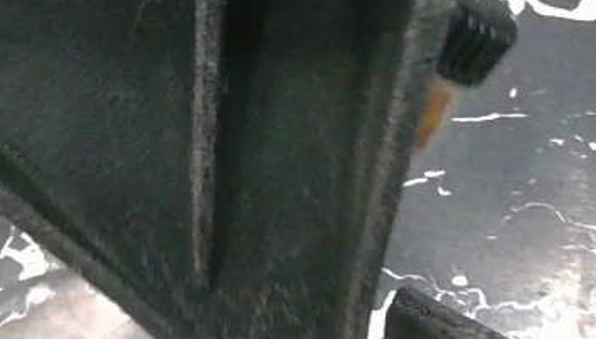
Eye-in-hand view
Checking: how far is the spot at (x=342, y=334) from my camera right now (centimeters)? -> 10.4 cm
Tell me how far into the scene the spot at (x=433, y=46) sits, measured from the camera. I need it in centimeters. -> 7.9 cm
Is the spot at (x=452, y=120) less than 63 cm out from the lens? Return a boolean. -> True
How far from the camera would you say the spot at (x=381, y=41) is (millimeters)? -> 84 mm
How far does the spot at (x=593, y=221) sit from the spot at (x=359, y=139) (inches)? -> 8.5 in
